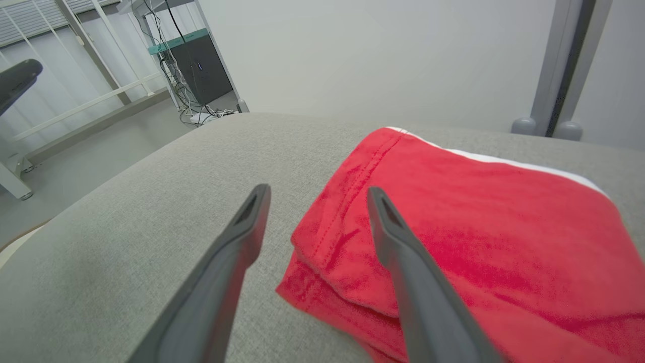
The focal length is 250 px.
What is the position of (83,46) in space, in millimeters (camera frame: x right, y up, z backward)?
(-1787, 988, -1750)

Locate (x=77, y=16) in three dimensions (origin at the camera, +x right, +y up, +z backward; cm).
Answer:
(-181.4, 119.9, -170.8)

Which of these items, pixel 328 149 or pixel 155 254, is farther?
pixel 328 149

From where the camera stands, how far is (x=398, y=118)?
638 millimetres

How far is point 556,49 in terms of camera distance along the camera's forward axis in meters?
0.382

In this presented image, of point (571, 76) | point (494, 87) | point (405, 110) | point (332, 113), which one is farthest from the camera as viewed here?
point (332, 113)

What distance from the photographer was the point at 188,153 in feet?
1.317

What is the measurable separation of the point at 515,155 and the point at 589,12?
0.336 metres

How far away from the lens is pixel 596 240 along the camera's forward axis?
10.2 cm

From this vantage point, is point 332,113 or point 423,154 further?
point 332,113

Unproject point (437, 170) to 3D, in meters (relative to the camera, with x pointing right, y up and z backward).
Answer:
(0.072, 0.005, -0.152)

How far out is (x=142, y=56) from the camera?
201.3 cm

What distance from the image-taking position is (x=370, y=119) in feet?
2.282

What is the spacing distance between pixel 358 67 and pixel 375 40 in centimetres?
8.2

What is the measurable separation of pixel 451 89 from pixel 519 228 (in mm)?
497

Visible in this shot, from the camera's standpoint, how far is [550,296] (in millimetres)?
86

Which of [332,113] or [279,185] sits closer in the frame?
[279,185]

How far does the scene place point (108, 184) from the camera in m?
0.383

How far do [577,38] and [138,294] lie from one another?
2.156ft

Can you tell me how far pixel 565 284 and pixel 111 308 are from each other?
0.287 m

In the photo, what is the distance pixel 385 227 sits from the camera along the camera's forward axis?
3.28 inches

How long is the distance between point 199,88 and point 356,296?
220.1 cm

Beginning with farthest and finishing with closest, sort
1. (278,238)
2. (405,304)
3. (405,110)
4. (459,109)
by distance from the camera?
(405,110)
(459,109)
(278,238)
(405,304)
